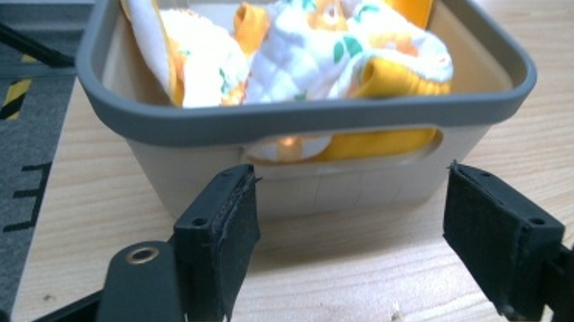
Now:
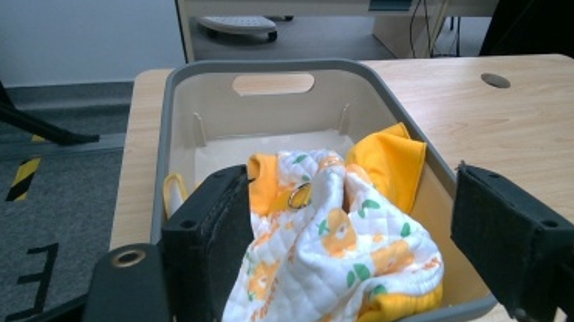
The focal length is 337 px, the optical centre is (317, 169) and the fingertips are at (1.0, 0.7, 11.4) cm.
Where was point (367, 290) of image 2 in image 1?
[358, 65]
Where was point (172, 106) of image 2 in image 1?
out of view
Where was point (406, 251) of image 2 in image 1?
[408, 42]
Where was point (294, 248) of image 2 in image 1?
[271, 22]
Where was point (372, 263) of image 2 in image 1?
[366, 42]
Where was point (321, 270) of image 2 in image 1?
[302, 39]
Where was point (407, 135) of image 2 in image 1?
out of view
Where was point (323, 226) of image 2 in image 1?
out of view
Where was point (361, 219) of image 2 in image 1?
[357, 23]
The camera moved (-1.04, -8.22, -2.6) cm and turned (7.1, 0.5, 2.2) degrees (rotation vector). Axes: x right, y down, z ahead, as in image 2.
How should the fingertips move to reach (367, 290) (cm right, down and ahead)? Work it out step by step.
Same point in image 1: (358, 65)
Lens distortion: small
With the camera's turn undone = (358, 65) rotated by (-7.1, -0.5, -2.2) degrees = (351, 108)
Shift in y = 108 - 290 = -182 px
Pixels from centre = 108 - 169 = -61 px
Depth = (focal length * move down - pixels from centre * move ahead) / shift = (337 * (-8.22) - (-61) * (-2.6)) / (-182) = (-2770.14 - 158.6) / (-182) = -2928.74 / (-182) = 16.1 cm
Right of the camera = (x - centre x) * depth / focal length = (367 - 317) * 16.1 / 337 = 2.4 cm
Down from the camera = (y - centre y) * depth / focal length = (290 - 169) * 16.1 / 337 = 5.8 cm
From the fingertips = (right, down, depth) - fingertips = (2.4, 5.8, 16.1) - (1.0, 0.7, 11.4) = (1.4, 5.1, 4.7) cm
Between the fingers? no
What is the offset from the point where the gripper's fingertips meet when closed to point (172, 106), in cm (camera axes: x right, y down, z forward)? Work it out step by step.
Same point in image 1: out of view, so can't triangulate
Depth: about 26.9 cm
Right of the camera = (x - centre x) * depth / focal length = (172 - 317) * 26.9 / 337 = -11.6 cm
Down from the camera = (y - centre y) * depth / focal length = (106 - 169) * 26.9 / 337 = -5.0 cm
From the fingertips = (right, down, depth) - fingertips = (-11.6, -5.0, 26.9) - (1.0, 0.7, 11.4) = (-12.6, -5.7, 15.5) cm
Between the fingers? no
